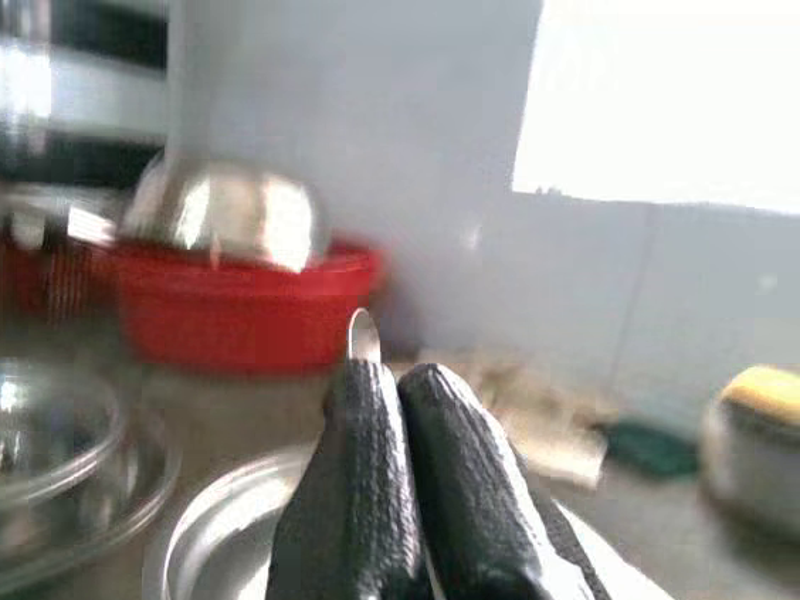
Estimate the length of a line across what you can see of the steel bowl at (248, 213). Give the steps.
True size ≈ 16.8 cm
Endpoints: (136, 192), (327, 229)
Size in the image = √((327 - 136)² + (229 - 192)²) = 195 px
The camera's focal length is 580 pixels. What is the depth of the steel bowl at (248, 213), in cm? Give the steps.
Depth = focal length × true size / size in the image = 580 × 16.8 / 195 = 50.0 cm
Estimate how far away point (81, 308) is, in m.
0.645
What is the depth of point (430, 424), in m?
0.076
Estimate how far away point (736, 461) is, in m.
0.346
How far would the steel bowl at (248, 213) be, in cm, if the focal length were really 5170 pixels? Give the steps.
Depth = focal length × true size / size in the image = 5170 × 16.8 / 195 = 445.4 cm
